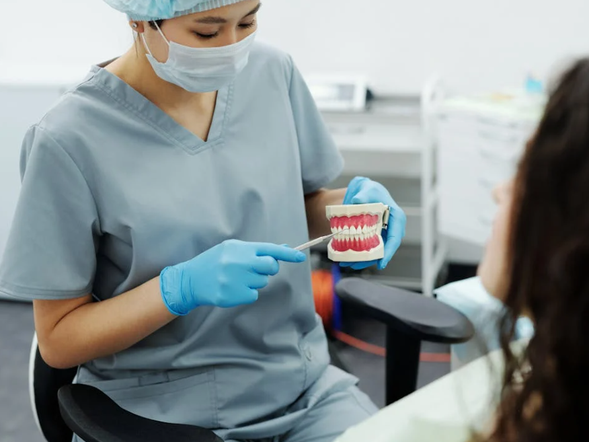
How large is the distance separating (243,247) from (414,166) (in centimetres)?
208

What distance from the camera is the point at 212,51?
1391 millimetres

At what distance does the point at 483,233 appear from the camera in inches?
116

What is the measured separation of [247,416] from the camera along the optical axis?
142 centimetres

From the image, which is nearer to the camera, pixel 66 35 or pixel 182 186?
pixel 182 186

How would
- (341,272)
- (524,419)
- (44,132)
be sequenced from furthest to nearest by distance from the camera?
(341,272) > (44,132) > (524,419)

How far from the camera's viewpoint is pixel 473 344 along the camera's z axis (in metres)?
1.51

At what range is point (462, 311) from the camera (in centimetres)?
155

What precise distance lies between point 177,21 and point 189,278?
1.41 ft

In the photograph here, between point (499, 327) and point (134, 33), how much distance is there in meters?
0.85

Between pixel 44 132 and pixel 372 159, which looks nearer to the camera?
pixel 44 132

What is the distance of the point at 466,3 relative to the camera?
318 cm

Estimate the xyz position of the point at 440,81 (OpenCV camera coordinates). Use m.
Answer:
(0.58, -0.55, 3.22)

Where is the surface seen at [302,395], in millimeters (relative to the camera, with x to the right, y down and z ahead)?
(16, 327, 1520)

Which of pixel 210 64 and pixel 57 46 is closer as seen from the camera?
pixel 210 64

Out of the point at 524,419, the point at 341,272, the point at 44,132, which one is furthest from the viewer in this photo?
the point at 341,272

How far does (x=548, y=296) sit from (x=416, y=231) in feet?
9.09

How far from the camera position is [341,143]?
307 cm

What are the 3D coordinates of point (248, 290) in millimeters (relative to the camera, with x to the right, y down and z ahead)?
(-74, 113, 1308)

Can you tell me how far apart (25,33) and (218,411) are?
2.88 metres

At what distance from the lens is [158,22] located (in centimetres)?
138

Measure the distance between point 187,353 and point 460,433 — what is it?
0.53m

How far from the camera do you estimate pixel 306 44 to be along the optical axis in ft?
11.3
